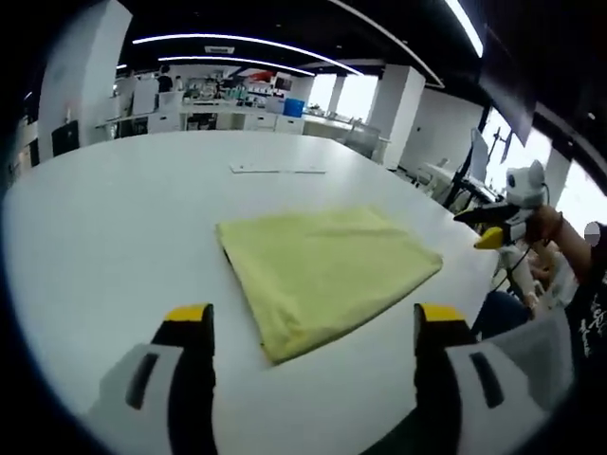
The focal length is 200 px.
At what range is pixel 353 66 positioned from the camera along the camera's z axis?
4.282 metres

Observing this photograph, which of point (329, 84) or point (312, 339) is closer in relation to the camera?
point (312, 339)

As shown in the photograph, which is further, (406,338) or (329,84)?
(329,84)

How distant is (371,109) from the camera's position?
13.853 ft

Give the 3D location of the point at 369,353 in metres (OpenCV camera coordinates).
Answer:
(0.063, 0.142, 0.183)

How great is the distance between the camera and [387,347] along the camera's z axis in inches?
7.52

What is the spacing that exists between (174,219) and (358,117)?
18.307ft

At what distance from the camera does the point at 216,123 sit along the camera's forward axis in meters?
3.958

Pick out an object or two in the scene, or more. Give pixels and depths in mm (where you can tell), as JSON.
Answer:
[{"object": "pale yellow garment", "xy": [322, 275], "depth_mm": 269}, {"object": "white table", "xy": [114, 218]}]

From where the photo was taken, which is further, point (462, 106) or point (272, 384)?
point (462, 106)

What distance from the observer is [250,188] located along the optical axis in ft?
1.421

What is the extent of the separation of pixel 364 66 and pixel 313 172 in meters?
5.471

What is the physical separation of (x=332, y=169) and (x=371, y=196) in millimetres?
198

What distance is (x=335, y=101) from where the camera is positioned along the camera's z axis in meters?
5.327

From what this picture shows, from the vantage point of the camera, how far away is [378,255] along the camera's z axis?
335mm

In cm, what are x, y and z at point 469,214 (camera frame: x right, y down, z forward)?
(31.7, -2.0, 31.4)

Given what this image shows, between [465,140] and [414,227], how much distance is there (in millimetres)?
4444

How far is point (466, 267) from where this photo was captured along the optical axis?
0.369 m
